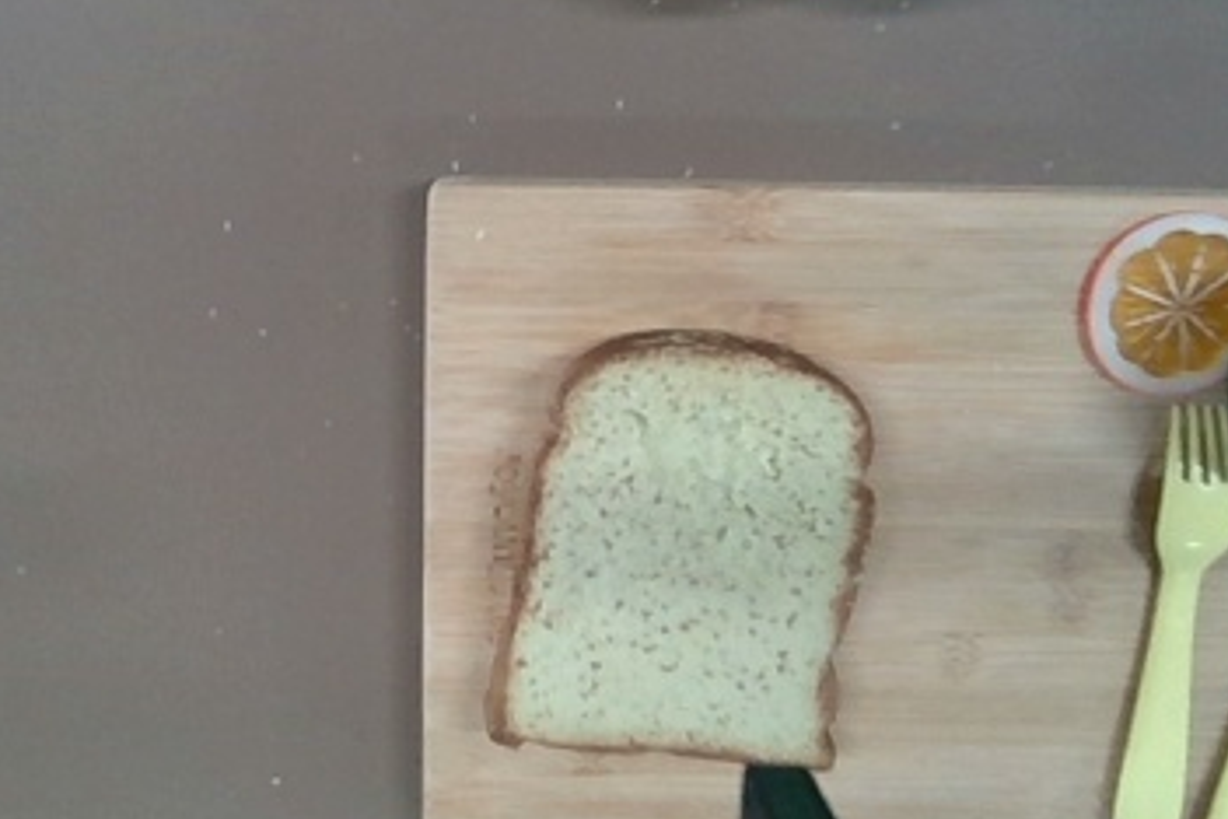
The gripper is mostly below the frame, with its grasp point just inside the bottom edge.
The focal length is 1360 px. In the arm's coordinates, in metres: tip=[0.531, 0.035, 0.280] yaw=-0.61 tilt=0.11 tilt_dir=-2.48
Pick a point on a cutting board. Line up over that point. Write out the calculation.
Cutting board: at (984, 666)
Where the gripper would land: (429, 306)
Gap right in the image ~ 0.186 m
Gap up in the image ~ -0.127 m
Image right, in the arm's axes = (cos(yaw), sin(yaw)) = (cos(-0.61), sin(-0.61)) = (0.820, -0.573)
Image up, in the arm's axes = (-sin(yaw), cos(yaw)) = (0.573, 0.820)
Move = gap right * image right + gap up * image up = 0.186 * (0.820, -0.573) + (-0.127) * (0.573, 0.820) = (0.080, -0.211) m
Goal = tip + move = (0.531, 0.035) + (0.080, -0.211) = (0.611, -0.176) m
Distance to move = sqrt(0.080**2 + (-0.211)**2) = 0.226 m
Lined up to begin with (within 0.02 m)? 0.226 >= 0.02, so no
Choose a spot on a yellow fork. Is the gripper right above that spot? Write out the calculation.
Yellow fork: at (1201, 505)
Where the gripper would land: (429, 306)
Gap right in the image ~ 0.246 m
Gap up in the image ~ -0.064 m
Image right, in the arm's axes = (cos(yaw), sin(yaw)) = (cos(-0.61), sin(-0.61)) = (0.820, -0.573)
Image up, in the arm's axes = (-sin(yaw), cos(yaw)) = (0.573, 0.820)
Move = gap right * image right + gap up * image up = 0.246 * (0.820, -0.573) + (-0.064) * (0.573, 0.820) = (0.165, -0.193) m
Goal = tip + move = (0.531, 0.035) + (0.165, -0.193) = (0.696, -0.158) m
Distance to move = sqrt(0.165**2 + (-0.193)**2) = 0.254 m
Lined up (within 0.02 m)? 0.254 >= 0.02, so no
